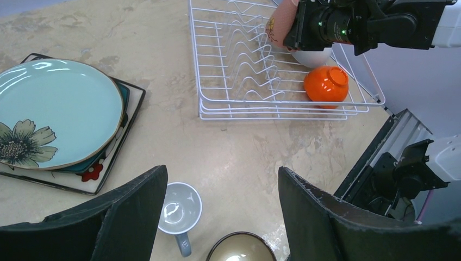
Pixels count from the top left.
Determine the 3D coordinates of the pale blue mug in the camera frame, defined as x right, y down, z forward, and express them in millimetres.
[-78, 118, 353]
